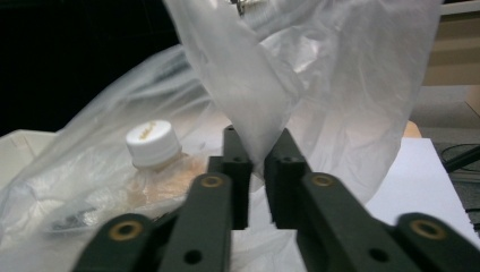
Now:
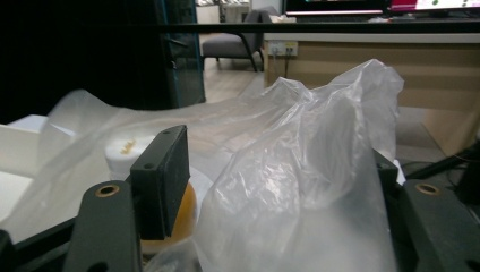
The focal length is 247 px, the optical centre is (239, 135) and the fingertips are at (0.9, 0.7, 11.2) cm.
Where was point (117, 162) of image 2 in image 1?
[137, 150]
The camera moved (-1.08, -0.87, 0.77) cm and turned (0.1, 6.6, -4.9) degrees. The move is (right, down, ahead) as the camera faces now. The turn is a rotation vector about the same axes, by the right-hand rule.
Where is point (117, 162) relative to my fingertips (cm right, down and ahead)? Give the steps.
Same point in image 1: (137, 150)
Lens distortion: small
Without the rotation = (137, 150) rotated by (-0.1, -6.6, 4.9) degrees = (101, 141)
Parallax in y = 141 - 162 = -21 px
Pixels from centre = 141 - 135 = 6 px
Depth = (focal length · move down - pixels from centre · move ahead) / parallax = (247 · (-0.87) - 6 · 0.77) / (-21) = (-214.89 - 4.62) / (-21) = -219.51 / (-21) = 10.5 cm
Right of the camera = (x - centre x) · depth / focal length = (117 - 239) · 10.5 / 247 = -5.2 cm
Down from the camera = (y - centre y) · depth / focal length = (162 - 135) · 10.5 / 247 = 1.1 cm
From the fingertips = (right, down, depth) - fingertips = (-5.2, 1.1, 10.5) - (0.9, 0.7, 11.2) = (-6.1, 0.4, -0.7) cm
Between the fingers? no
